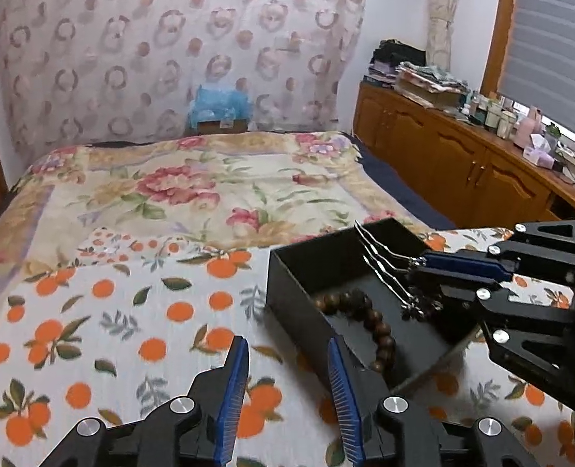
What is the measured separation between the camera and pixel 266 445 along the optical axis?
0.528ft

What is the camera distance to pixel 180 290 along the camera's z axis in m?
0.25

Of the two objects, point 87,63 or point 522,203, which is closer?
point 522,203

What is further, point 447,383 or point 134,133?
point 134,133

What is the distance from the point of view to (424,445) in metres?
0.06

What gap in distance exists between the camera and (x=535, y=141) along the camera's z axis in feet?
3.48

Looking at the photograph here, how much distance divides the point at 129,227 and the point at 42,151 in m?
1.48

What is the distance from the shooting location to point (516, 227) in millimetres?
163

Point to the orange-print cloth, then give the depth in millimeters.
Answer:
(124, 327), 215 millimeters

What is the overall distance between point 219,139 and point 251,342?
3.923ft

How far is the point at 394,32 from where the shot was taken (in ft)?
6.12

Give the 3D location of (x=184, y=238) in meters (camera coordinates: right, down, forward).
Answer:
(-0.249, 0.010, 0.742)

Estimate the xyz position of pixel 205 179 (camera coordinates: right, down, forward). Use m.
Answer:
(-0.271, -0.182, 1.024)

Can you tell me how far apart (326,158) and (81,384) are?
1225 millimetres

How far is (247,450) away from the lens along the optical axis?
156mm

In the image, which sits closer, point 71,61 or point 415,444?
point 415,444

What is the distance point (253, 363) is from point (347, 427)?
0.15 m

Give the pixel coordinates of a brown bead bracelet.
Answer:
[367,323]

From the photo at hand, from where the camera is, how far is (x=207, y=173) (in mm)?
1064
